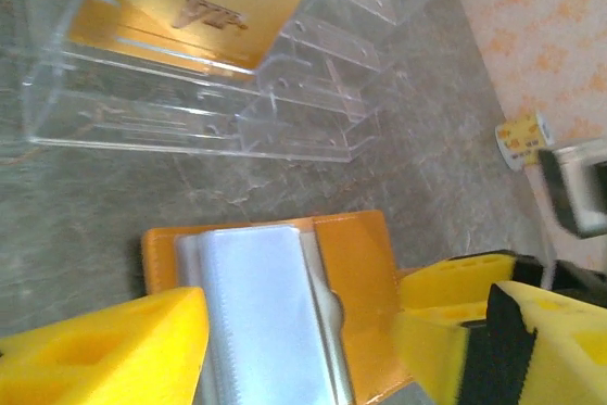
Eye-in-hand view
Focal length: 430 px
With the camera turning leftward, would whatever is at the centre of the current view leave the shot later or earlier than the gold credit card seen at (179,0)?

Earlier.

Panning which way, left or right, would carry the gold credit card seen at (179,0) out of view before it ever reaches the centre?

Right.

